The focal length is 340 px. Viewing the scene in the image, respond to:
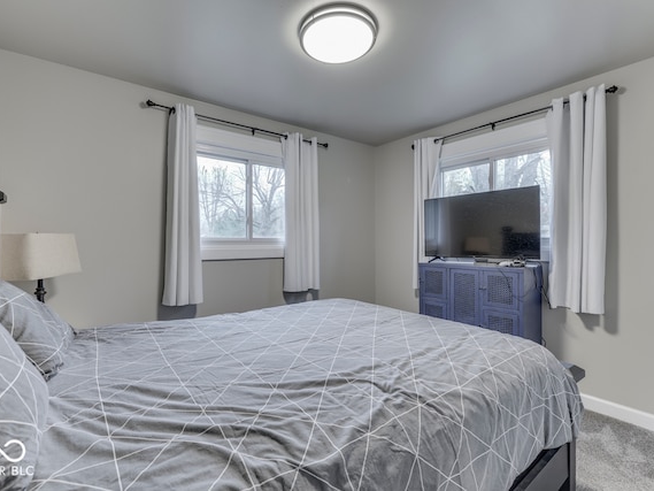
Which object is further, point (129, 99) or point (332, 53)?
point (129, 99)

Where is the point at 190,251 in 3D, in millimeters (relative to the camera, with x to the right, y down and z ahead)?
(-1132, 47, 2741)

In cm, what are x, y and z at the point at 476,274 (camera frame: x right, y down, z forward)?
(126, 24, 286)

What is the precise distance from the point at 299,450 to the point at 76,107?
2814 mm

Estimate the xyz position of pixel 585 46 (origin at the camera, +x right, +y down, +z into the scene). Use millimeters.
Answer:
(1645, -1266, 2187)

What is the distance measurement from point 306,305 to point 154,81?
2.08 m

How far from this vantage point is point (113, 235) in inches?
100

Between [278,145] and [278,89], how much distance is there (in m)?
0.74

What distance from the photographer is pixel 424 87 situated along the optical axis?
2716mm

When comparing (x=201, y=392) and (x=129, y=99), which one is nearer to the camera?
(x=201, y=392)

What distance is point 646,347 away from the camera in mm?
2375

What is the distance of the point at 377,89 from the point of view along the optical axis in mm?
2724

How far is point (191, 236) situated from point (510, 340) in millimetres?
2353

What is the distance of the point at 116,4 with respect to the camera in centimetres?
175

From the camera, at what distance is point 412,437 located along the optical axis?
86cm

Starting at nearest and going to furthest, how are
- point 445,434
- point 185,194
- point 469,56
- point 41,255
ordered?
point 445,434
point 41,255
point 469,56
point 185,194

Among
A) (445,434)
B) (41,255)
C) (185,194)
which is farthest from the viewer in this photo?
(185,194)

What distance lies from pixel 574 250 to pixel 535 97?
133 centimetres

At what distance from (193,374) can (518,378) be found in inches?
45.3

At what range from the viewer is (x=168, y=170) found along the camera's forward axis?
2755 millimetres

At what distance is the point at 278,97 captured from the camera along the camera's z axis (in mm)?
2854

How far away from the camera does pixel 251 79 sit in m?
2.55
